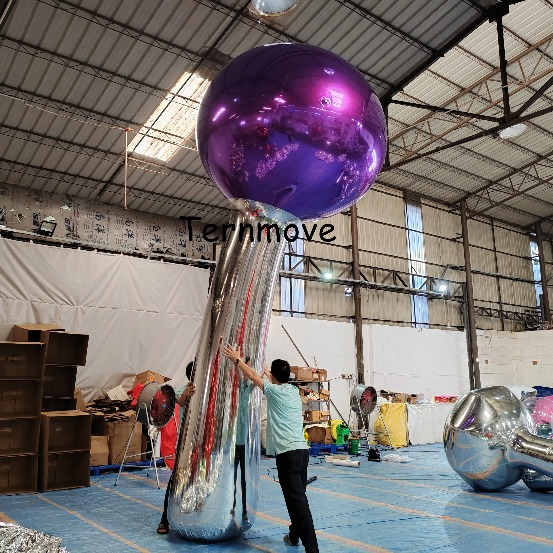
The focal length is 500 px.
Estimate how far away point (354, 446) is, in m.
11.02
